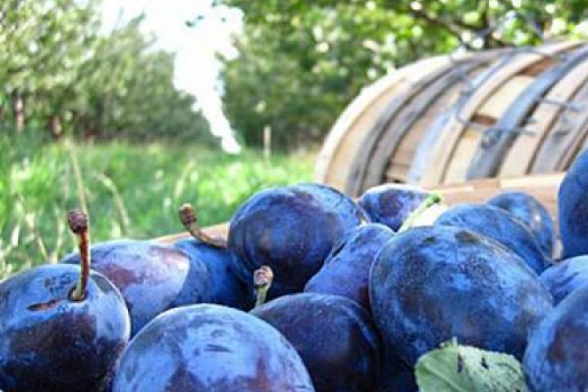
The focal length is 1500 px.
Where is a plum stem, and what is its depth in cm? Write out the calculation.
Position in the image: (84, 246)
Endpoints: (78, 210), (82, 300)
Span in the image = √((82 − 78)² + (300 − 210)²) = 90 px
True span ≈ 1.9 cm
Distance = focal length × true span ÷ span in the image = 1500 × 1.9 ÷ 90 = 31.7 cm
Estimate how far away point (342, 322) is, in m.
0.323
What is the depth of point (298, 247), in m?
0.389
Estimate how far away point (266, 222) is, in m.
0.391
